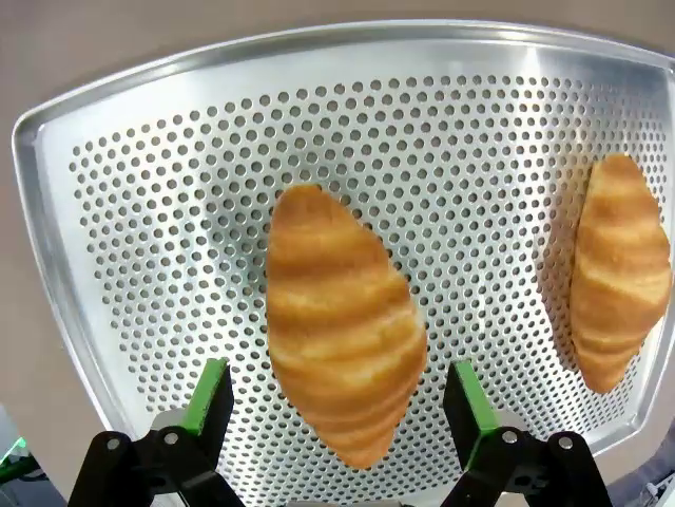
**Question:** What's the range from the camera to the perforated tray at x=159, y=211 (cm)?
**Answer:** 16.2 cm

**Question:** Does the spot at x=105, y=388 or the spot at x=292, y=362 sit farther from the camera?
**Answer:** the spot at x=105, y=388

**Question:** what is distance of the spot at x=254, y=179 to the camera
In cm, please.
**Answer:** 16.2 cm

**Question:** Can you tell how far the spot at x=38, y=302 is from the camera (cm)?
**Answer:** 17.0 cm

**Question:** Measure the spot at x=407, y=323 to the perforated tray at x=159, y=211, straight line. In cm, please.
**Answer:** 12.0 cm

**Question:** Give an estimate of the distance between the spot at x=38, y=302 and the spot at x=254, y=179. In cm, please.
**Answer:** 14.8 cm

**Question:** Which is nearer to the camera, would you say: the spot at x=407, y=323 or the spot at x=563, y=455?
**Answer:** the spot at x=563, y=455

